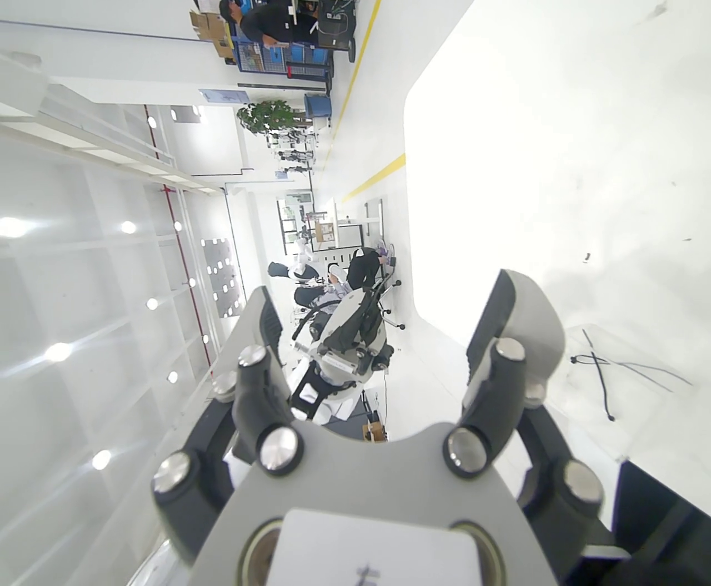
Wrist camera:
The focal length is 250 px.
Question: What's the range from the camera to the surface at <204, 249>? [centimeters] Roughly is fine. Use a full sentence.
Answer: The surface at <204, 249> appears at a camera distance of 623 centimeters.

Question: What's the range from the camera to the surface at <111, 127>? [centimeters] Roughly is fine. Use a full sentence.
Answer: The surface at <111, 127> appears at a camera distance of 426 centimeters.

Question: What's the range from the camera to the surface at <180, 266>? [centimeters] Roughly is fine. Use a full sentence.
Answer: The surface at <180, 266> appears at a camera distance of 589 centimeters.

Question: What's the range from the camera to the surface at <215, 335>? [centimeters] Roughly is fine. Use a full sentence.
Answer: The surface at <215, 335> appears at a camera distance of 636 centimeters.

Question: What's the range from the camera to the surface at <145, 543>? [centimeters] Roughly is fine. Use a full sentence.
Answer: The surface at <145, 543> appears at a camera distance of 366 centimeters.

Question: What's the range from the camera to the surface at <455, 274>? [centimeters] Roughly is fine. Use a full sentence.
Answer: The surface at <455, 274> appears at a camera distance of 52 centimeters.

